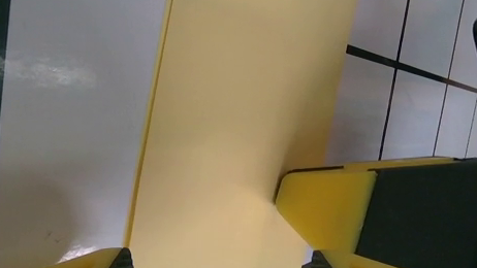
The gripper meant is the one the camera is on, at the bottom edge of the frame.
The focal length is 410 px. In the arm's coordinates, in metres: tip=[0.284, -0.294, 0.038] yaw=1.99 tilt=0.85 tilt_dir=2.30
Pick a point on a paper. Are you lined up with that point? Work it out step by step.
Paper: pixel (249, 75)
Going straight down, the gripper lands at: (143, 225)
Error right in the image ~ 0.043 m
Error up in the image ~ 0.038 m
Image right, in the arm's axes = (cos(yaw), sin(yaw)) = (cos(1.99), sin(1.99)) = (-0.407, 0.913)
Image up, in the arm's axes = (-sin(yaw), cos(yaw)) = (-0.913, -0.407)
Move = error right * image right + error up * image up = 0.043 * (-0.407, 0.913) + 0.038 * (-0.913, -0.407) = (-0.052, 0.024) m
Target = tip + move = (0.284, -0.294) + (-0.052, 0.024) = (0.232, -0.270) m
Distance to move = sqrt((-0.052)**2 + 0.024**2) = 0.057 m
Lined up (within 0.02 m)? 0.057 >= 0.02, so no
